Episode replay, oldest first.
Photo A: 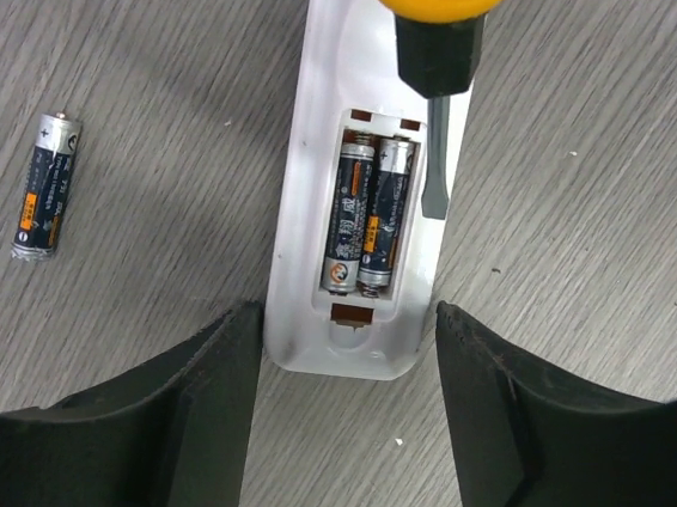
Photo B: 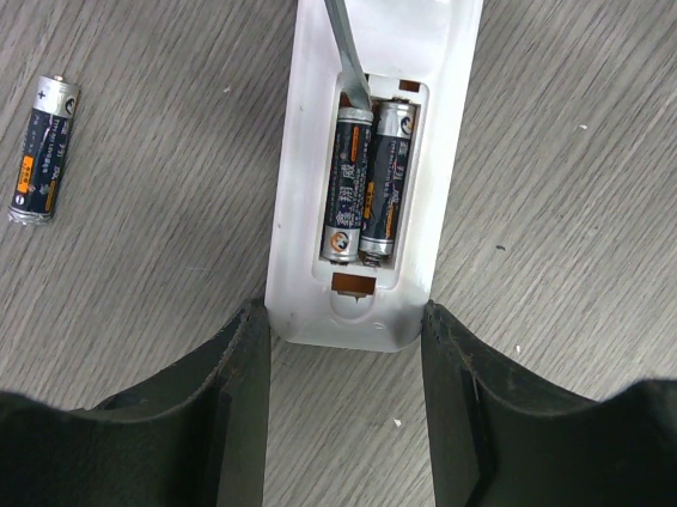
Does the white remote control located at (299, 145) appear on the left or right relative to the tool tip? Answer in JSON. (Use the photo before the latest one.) {"answer": "left"}
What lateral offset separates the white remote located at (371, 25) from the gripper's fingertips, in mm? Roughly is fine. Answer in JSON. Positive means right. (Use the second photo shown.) {"right_mm": 7}
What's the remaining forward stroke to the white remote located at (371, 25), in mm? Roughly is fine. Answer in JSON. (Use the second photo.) {"answer_mm": 40}
